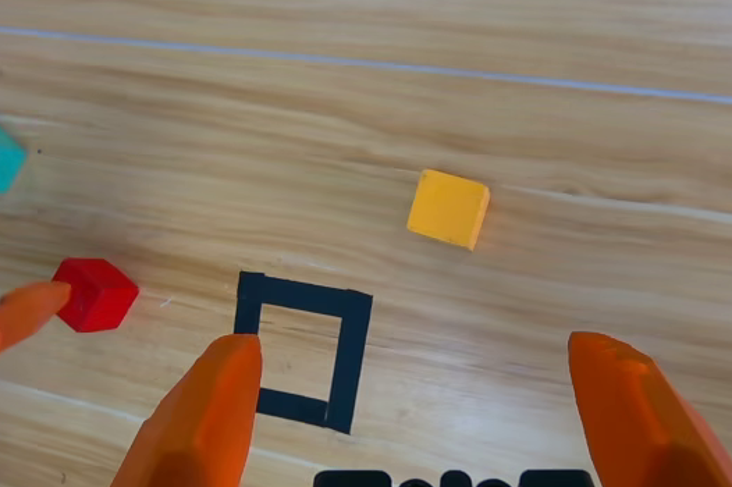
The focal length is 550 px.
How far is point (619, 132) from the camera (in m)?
0.337
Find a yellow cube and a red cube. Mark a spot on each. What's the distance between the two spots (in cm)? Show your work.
Yellow cube: pixel (450, 206), depth ~ 32.6 cm
Red cube: pixel (93, 295), depth ~ 38.5 cm
Gap in the image plane ~ 25.2 cm
Depth gap = 38.5 - 32.6 = 5.9 cm
Total distance = sqrt(gap in the image plane**2 + depth gap**2) = sqrt(25.2**2 + 5.9**2) = 25.9 cm
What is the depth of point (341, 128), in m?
0.376
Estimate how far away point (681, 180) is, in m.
0.332
